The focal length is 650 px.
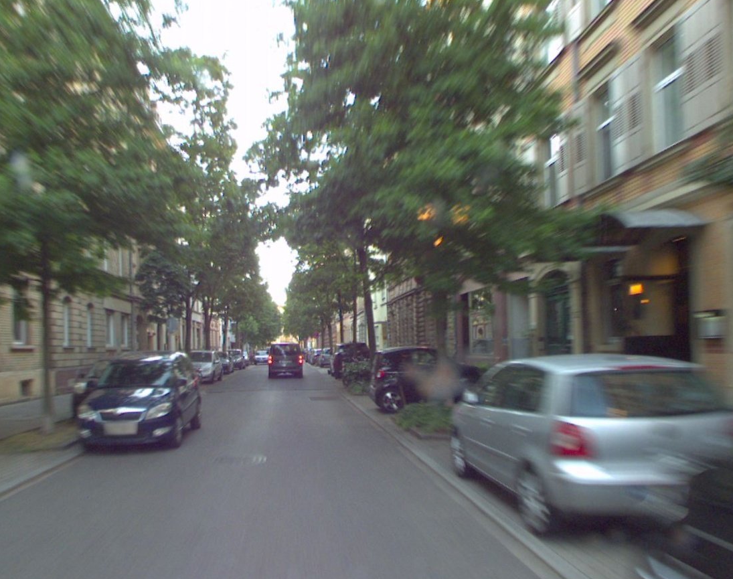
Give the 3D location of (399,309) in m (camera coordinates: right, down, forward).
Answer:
(1.66, 1.25, 38.46)

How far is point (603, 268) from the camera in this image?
49.0ft

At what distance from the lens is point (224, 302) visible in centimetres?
4607

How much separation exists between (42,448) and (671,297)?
11475 millimetres

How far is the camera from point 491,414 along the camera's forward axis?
6.62 metres

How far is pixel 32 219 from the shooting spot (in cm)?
971

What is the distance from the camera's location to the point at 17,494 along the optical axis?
22.6 feet

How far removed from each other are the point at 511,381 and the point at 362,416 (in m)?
9.10

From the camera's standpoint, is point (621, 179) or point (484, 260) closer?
point (484, 260)

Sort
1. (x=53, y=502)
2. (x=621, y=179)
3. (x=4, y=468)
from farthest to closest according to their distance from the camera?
(x=621, y=179) > (x=4, y=468) > (x=53, y=502)

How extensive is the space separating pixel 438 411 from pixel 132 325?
24766 mm

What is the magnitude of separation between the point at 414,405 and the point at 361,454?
3.50 meters

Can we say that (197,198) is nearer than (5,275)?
No

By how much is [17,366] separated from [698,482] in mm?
19239

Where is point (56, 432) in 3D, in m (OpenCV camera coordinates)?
(-5.97, 2.70, 11.56)

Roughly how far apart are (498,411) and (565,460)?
1.26 metres

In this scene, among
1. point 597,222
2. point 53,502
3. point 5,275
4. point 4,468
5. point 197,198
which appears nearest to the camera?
point 53,502

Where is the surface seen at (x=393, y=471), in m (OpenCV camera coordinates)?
(0.30, 2.28, 8.14)

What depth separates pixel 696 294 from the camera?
11441 millimetres

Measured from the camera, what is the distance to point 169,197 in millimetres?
11138

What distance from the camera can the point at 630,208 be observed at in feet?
43.1

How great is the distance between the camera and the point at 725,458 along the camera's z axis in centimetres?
293

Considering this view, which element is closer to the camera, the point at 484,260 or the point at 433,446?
the point at 433,446
